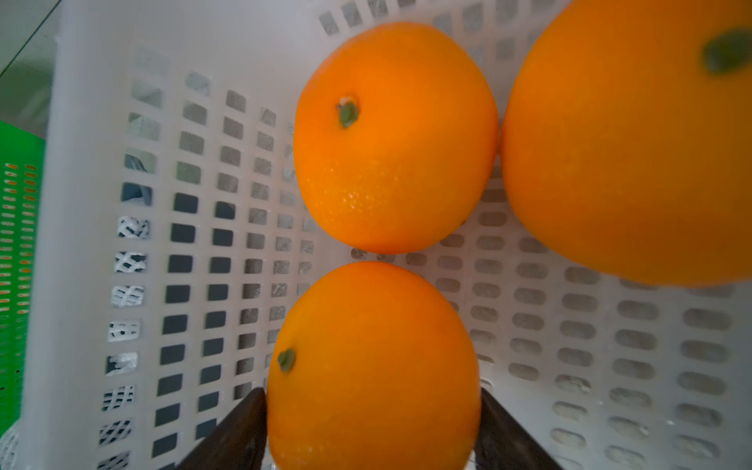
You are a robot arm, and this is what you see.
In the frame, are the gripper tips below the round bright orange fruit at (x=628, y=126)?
Yes.
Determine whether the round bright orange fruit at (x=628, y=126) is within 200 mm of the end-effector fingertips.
Yes.
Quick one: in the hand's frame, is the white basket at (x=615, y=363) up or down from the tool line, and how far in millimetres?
up by 12
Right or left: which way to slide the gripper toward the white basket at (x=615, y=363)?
right
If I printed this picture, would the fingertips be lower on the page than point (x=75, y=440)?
No.
